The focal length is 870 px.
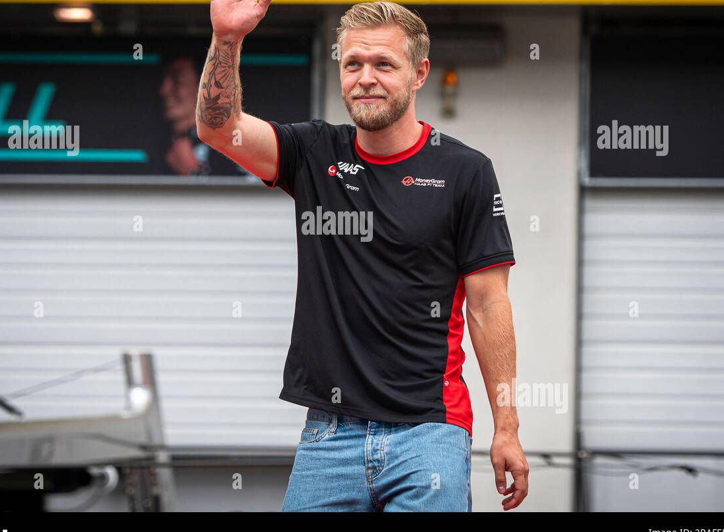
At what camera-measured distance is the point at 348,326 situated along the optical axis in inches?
113

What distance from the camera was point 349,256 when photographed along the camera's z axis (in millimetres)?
2885

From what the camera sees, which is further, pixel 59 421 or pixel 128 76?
pixel 128 76

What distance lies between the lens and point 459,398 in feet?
9.55

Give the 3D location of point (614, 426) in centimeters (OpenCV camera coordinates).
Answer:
(190, 121, 660)

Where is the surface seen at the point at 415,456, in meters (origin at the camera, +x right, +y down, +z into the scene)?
(0.17, 0.60, 2.75)

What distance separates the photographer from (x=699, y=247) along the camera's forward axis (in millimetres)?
6684

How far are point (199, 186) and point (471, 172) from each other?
13.3ft

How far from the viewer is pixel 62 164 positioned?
662 cm

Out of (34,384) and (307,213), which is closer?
(307,213)

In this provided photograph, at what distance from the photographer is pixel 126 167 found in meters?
6.59

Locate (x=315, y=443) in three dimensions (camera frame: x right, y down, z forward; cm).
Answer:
(-15, 59, 288)

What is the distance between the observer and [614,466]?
258 inches

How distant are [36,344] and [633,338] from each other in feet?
15.1

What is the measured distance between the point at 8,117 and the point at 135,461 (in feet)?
9.73

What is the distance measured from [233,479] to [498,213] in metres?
4.32

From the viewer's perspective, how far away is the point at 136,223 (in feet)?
22.0

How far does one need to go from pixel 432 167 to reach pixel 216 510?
439 cm

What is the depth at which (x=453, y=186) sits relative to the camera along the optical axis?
2927 mm

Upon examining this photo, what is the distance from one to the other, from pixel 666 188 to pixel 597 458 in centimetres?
210
